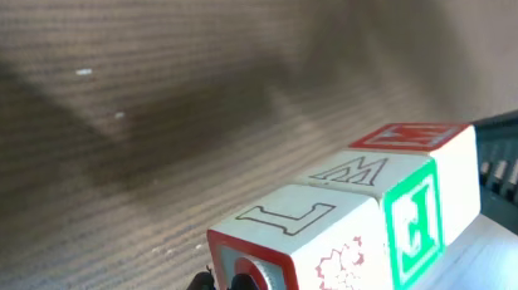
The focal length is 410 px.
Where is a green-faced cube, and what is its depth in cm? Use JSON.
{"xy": [395, 178], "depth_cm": 10.5}
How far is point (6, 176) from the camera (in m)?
0.11
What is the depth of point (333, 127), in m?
0.23
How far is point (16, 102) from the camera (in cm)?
11.6
